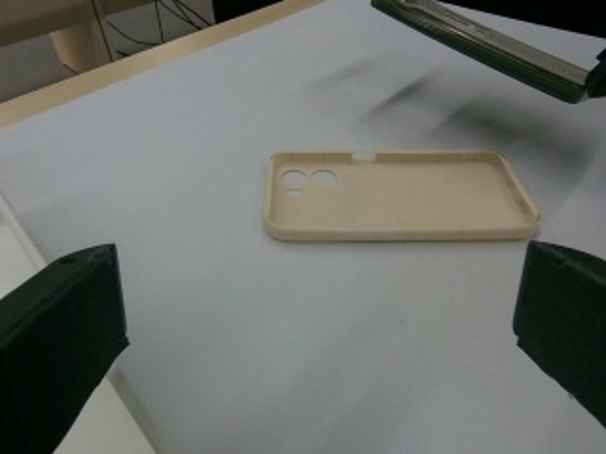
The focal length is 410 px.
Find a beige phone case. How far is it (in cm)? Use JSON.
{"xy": [396, 195], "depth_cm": 28.1}
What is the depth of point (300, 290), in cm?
22.8
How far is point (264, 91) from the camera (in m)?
0.390
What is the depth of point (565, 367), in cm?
7.9
